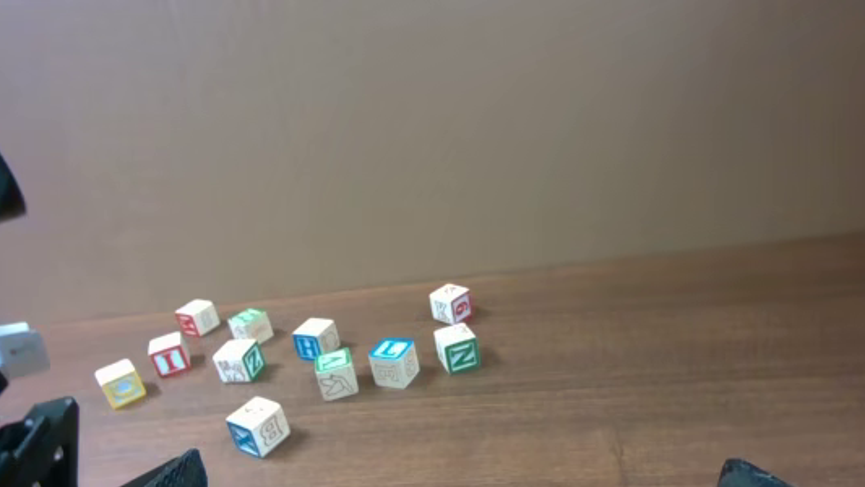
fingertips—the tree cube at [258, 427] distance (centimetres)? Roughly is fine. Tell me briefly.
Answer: The gap between the jaw tips and the tree cube at [258, 427] is about 33 centimetres.
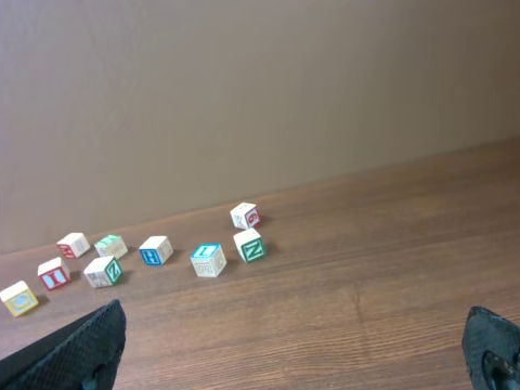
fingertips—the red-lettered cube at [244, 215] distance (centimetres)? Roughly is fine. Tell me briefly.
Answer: The gap between the jaw tips and the red-lettered cube at [244, 215] is about 43 centimetres.
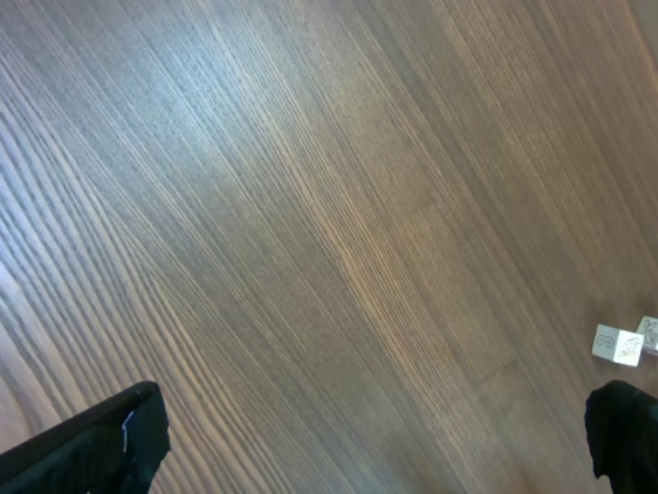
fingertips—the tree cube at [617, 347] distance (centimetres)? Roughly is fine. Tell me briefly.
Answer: The gap between the jaw tips and the tree cube at [617, 347] is about 38 centimetres.
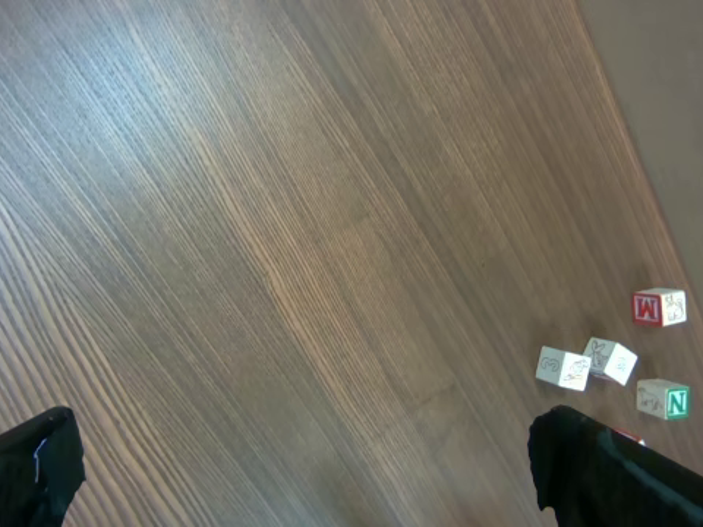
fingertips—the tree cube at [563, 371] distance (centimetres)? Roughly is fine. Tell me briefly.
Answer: The gap between the jaw tips and the tree cube at [563, 371] is about 38 centimetres.
